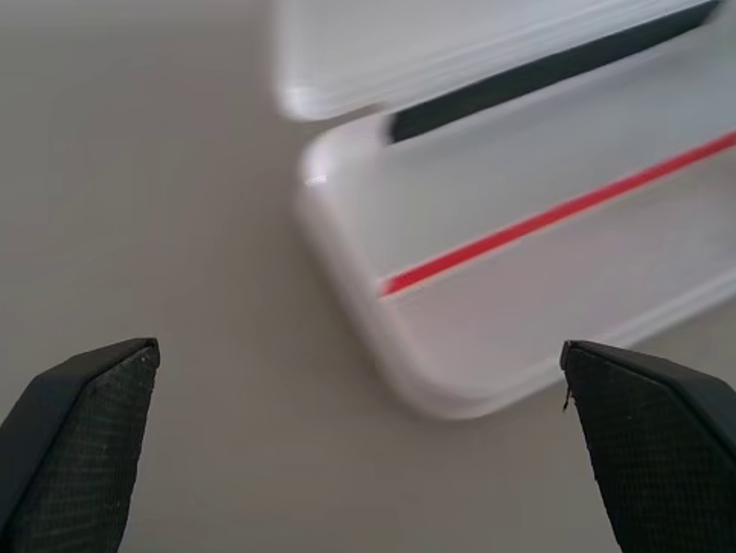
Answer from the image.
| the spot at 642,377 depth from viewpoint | 3.2 inches |
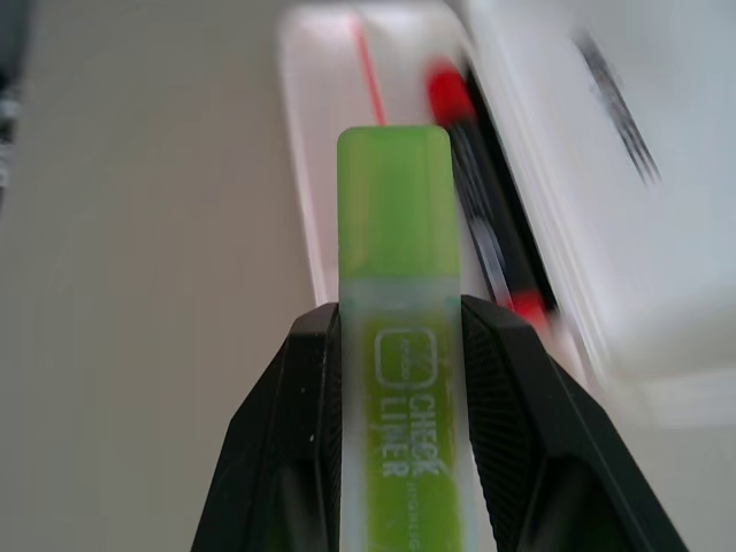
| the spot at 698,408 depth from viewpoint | 6.3 inches |
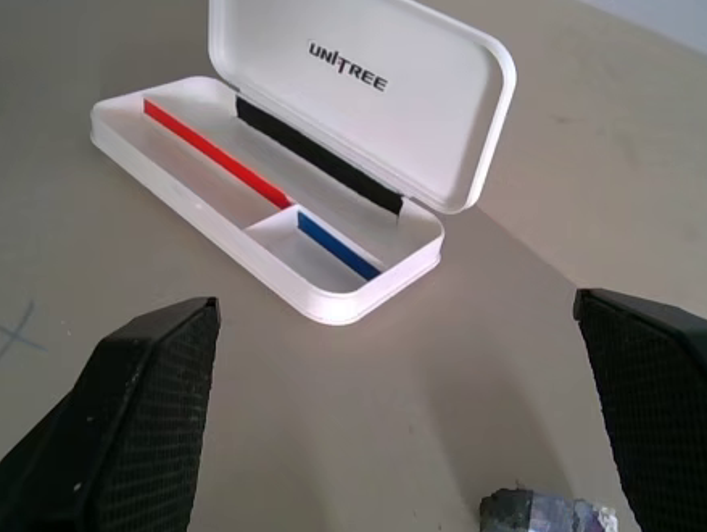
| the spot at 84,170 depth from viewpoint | 12.6 inches |
